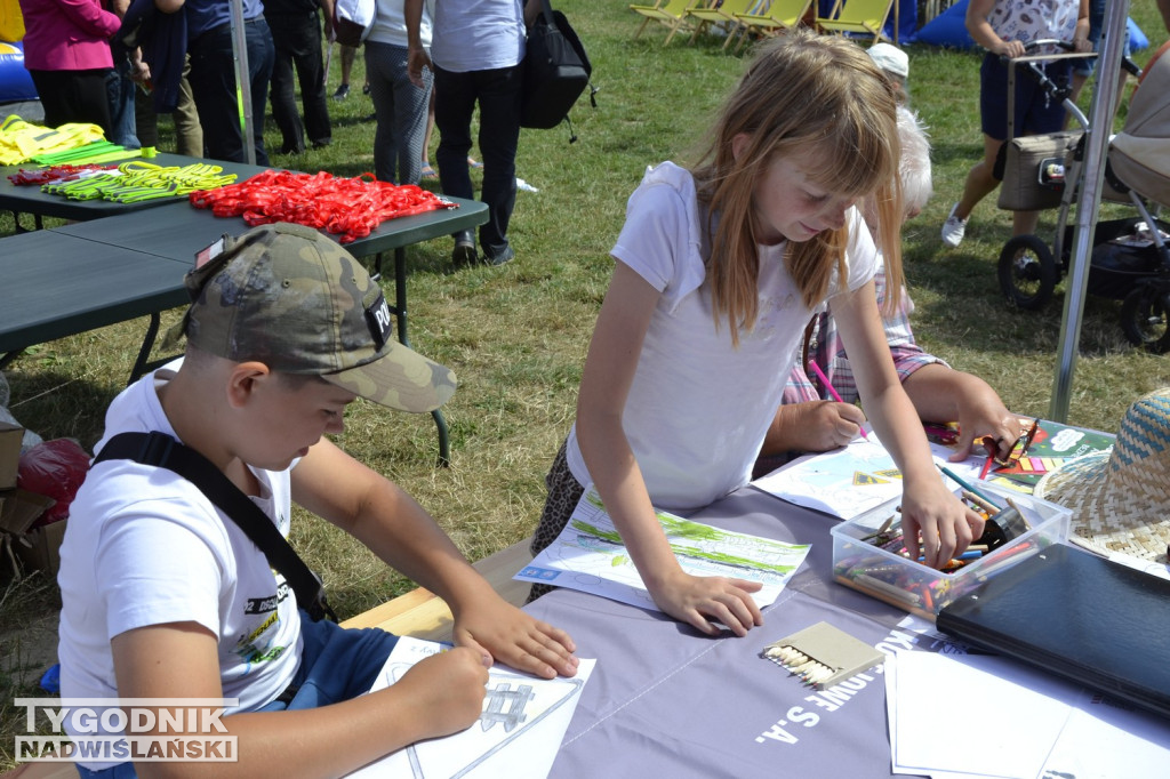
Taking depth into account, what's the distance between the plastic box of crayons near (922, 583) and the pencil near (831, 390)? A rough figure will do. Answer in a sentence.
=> It's about 2 feet.
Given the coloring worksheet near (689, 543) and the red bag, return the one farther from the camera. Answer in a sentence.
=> The red bag is the farther one.
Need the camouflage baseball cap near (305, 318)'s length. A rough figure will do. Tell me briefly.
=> Probably 1 foot.
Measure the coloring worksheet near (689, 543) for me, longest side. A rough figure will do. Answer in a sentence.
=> I'd guess 1 foot.
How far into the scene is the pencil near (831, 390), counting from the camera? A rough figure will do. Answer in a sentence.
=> The camera is 8 feet from the pencil near (831, 390).
